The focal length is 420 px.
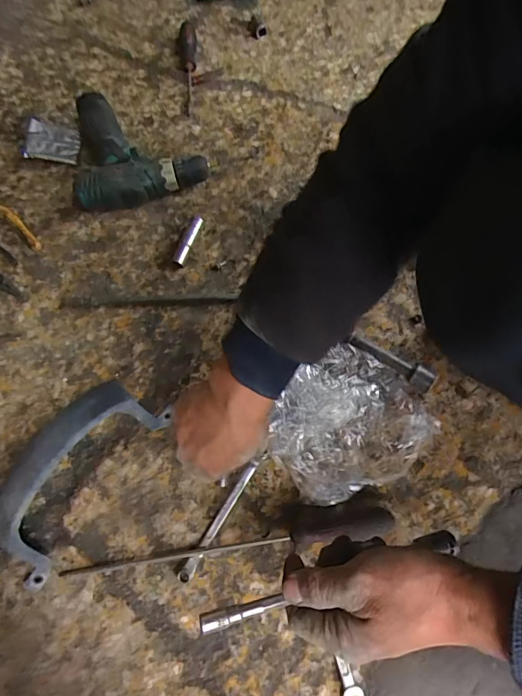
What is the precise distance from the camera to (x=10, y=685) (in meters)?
0.419

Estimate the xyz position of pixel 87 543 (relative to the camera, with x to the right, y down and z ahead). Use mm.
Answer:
(-191, 215, 464)

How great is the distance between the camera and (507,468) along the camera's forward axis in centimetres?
47.2

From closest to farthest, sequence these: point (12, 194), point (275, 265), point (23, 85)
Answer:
point (275, 265) → point (12, 194) → point (23, 85)

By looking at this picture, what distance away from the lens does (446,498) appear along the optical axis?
0.463 m

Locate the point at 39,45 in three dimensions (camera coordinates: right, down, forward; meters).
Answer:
(-0.418, -0.570, 0.795)

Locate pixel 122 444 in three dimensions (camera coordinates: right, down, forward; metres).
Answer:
(-0.165, 0.116, 0.503)

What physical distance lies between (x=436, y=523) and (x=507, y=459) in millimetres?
112

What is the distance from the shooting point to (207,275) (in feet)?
1.939

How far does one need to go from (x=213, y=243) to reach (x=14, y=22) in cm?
66.5

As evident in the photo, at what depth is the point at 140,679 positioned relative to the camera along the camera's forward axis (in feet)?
1.365

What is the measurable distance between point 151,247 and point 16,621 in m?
0.470

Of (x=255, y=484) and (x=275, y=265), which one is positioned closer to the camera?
(x=275, y=265)

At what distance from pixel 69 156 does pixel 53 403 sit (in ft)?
1.319

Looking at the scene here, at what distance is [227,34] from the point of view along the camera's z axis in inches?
31.32

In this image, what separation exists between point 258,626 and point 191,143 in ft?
2.190

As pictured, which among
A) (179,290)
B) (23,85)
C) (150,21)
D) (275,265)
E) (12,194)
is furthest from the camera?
(150,21)

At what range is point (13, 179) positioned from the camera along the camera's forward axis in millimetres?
665

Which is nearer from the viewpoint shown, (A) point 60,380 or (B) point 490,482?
(B) point 490,482

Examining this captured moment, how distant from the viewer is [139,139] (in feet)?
2.268

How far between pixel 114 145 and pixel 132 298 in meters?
0.240

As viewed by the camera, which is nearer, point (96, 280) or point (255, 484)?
point (255, 484)

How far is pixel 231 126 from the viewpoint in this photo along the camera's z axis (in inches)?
27.54
